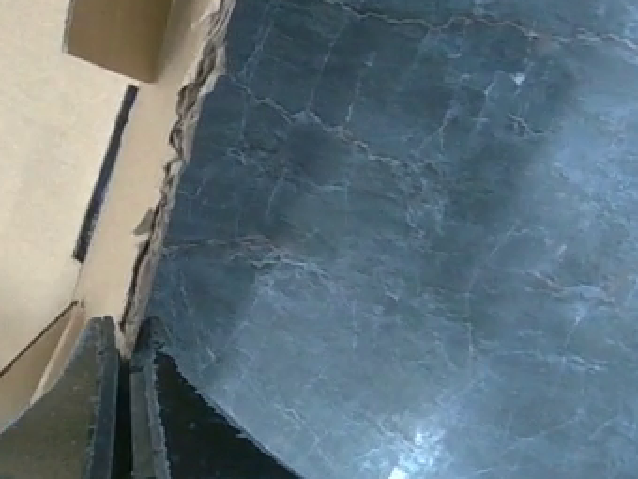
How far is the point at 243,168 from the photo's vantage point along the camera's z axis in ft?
0.785

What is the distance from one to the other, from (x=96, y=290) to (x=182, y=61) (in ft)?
0.243

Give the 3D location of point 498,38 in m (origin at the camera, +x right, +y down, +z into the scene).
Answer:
(0.044, -0.051, 0.221)

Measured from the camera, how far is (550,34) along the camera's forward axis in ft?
0.718

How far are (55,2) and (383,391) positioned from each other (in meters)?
0.150

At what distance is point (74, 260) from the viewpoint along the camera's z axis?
0.248m

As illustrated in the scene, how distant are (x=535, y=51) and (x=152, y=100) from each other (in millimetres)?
98

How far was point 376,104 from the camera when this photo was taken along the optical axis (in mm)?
229

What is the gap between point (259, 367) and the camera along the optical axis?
24.9 cm

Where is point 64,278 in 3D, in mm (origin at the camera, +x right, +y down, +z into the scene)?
(-81, 13, 250)

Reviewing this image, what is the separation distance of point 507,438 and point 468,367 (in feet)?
0.072

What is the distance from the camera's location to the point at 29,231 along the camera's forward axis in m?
0.249

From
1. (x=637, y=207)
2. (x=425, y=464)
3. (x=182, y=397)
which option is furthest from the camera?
(x=425, y=464)

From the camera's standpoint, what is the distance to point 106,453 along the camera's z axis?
0.083 metres

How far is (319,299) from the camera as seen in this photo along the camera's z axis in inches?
9.51

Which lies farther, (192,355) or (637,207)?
(192,355)

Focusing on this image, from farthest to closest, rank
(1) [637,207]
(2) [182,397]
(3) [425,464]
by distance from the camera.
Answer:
(3) [425,464], (1) [637,207], (2) [182,397]

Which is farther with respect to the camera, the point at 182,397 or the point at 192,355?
the point at 192,355

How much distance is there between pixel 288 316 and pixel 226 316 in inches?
0.76

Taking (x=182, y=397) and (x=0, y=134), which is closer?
(x=182, y=397)

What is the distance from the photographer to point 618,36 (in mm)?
216

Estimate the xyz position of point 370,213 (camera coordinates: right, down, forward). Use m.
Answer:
(0.013, -0.007, 0.235)

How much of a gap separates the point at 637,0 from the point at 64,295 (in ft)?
0.578
